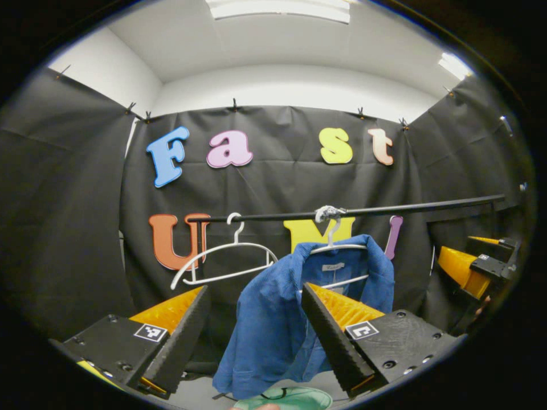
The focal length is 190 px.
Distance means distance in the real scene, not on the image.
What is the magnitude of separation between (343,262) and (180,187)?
72.5 cm

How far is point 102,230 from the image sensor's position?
510 millimetres

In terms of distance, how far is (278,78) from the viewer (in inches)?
58.34

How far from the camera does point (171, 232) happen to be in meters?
0.699

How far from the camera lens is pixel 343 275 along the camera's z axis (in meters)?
0.356

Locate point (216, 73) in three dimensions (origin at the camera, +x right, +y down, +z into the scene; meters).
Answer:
(-0.591, -1.735, 1.487)

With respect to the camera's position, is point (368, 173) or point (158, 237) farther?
point (368, 173)

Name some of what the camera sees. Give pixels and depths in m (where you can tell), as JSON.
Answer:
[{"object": "blue shirt", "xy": [272, 319], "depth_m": 0.264}, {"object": "green hamper", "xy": [292, 398]}, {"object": "black rail", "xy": [377, 211], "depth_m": 0.315}, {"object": "empty white hanger", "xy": [223, 262]}]

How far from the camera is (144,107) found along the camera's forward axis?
1262 mm

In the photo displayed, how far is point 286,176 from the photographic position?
81.1cm

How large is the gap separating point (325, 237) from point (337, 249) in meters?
0.426

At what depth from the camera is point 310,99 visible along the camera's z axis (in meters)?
1.367

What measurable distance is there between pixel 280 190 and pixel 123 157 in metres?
0.830

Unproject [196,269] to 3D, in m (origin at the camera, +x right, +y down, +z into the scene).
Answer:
(-0.330, 0.319, 0.699)

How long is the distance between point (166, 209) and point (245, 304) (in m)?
0.642

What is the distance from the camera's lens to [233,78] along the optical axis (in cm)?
147.2

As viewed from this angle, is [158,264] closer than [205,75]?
Yes

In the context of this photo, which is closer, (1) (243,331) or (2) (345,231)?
(1) (243,331)
